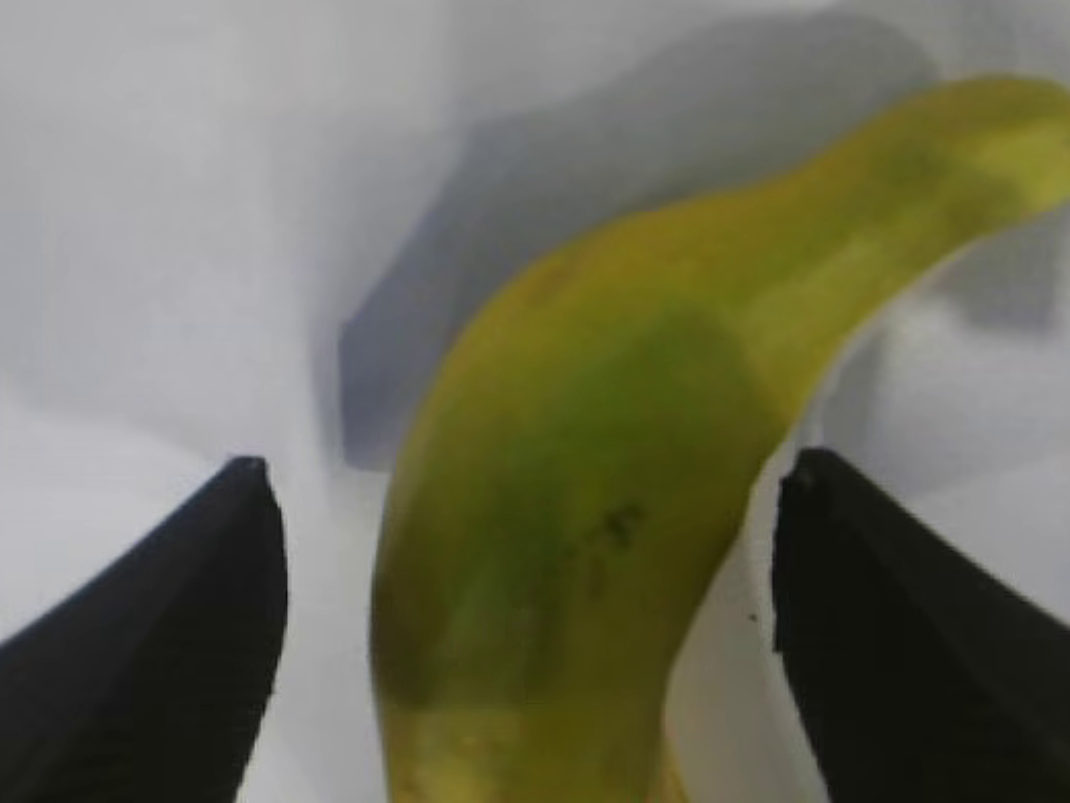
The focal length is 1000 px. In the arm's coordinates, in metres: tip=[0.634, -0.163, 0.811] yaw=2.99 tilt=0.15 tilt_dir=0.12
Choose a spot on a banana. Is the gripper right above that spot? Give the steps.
Banana: pixel (602, 417)
Spot straight below the gripper: (522, 483)
Gap right in the picture ≈ 0.010 m
Gap up in the picture ≈ 0.023 m
Picture right, in the arm's axes = (cos(yaw), sin(yaw)) = (cos(2.99), sin(2.99)) = (-0.989, 0.151)
Picture up, in the arm's axes = (-sin(yaw), cos(yaw)) = (-0.151, -0.989)
Move = gap right × picture right + gap up × picture up = 0.010 × (-0.989, 0.151) + 0.023 × (-0.151, -0.989) = (-0.013, -0.021) m
Target = tip + move = (0.634, -0.163) + (-0.013, -0.021) = (0.621, -0.184) m
Length of the move = √((-0.013)² + (-0.021)²) = 0.025 m
Lined up (within 0.02 m)? 0.025 ≥ 0.02, so no
